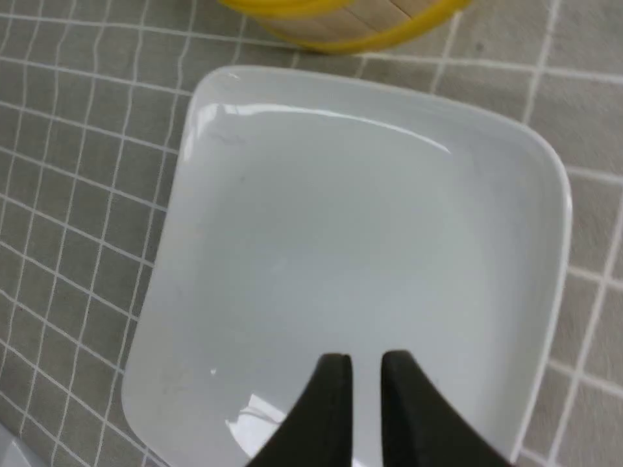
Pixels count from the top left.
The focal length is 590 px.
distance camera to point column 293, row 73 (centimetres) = 34
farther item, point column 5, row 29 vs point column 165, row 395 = point column 5, row 29
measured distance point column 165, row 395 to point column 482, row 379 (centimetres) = 22
